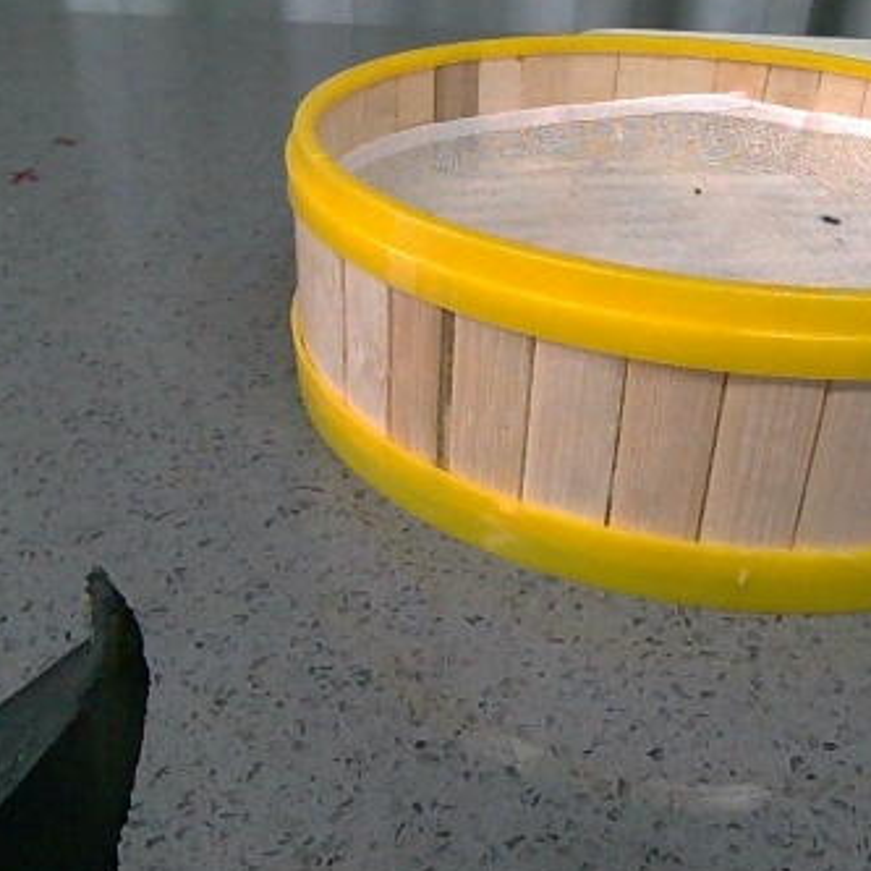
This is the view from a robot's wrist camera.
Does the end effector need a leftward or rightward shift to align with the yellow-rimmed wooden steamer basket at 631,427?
right
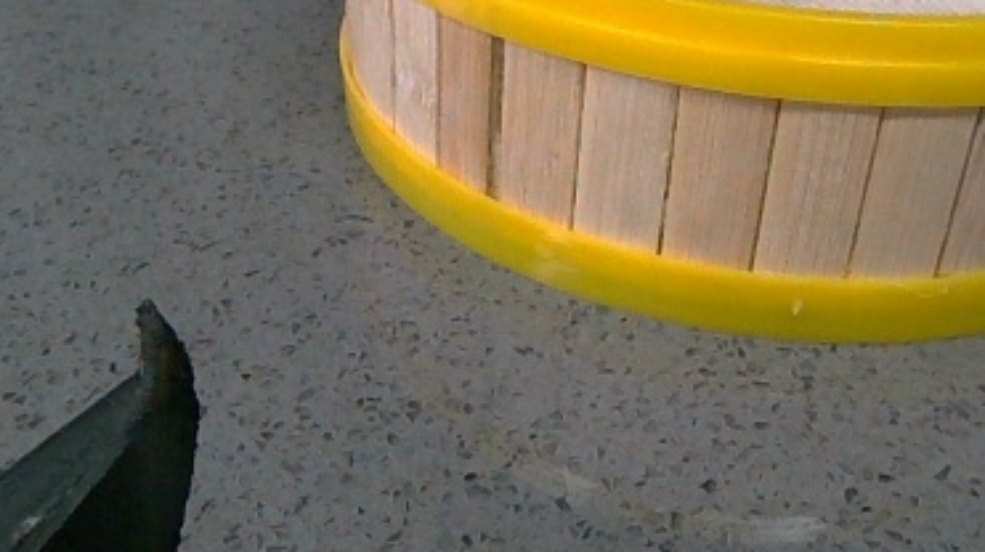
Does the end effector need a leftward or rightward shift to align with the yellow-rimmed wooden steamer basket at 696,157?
right
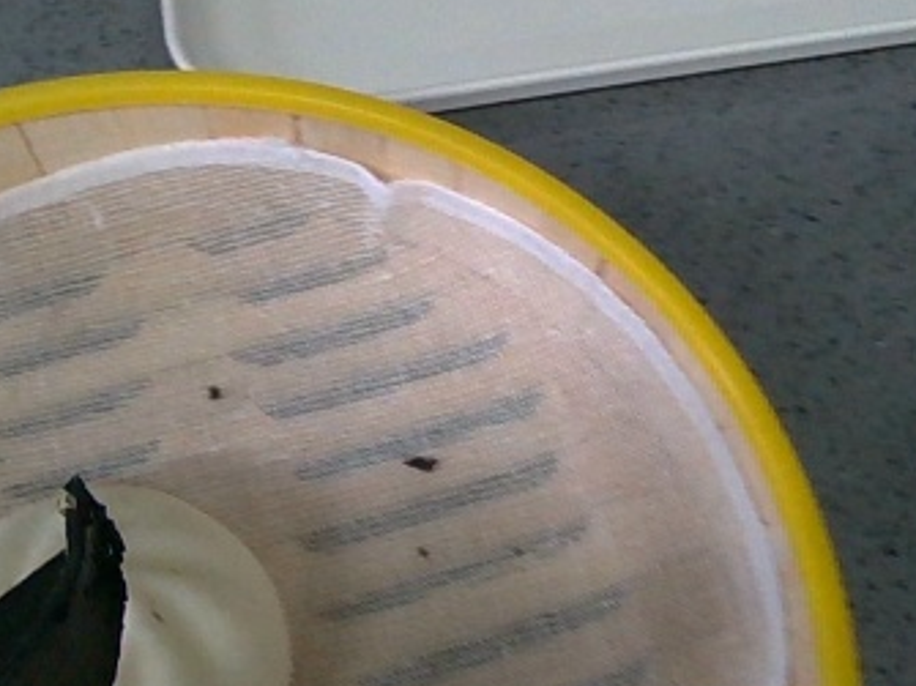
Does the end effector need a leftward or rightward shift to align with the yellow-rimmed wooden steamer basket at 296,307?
left
